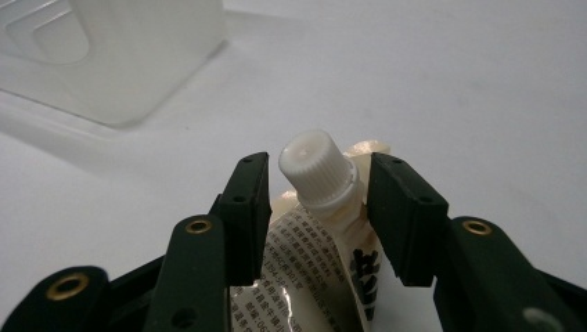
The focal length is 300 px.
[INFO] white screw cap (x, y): (319, 168)
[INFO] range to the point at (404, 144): 16.3 cm
